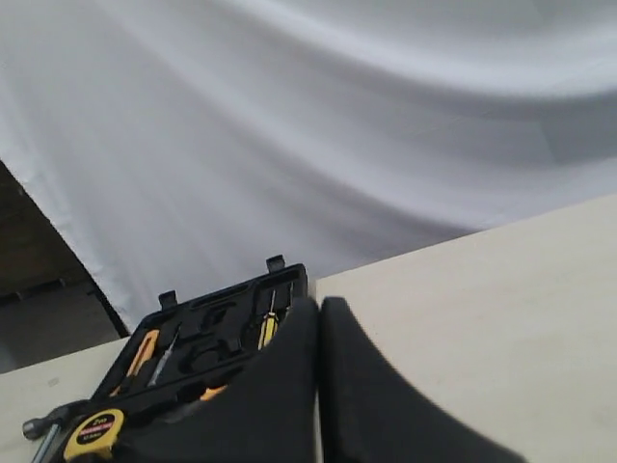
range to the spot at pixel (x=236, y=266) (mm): 1231
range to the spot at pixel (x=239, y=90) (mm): 1057
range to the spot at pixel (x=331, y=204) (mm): 1111
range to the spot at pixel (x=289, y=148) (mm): 1067
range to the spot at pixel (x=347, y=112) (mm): 1021
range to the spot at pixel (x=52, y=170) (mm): 1245
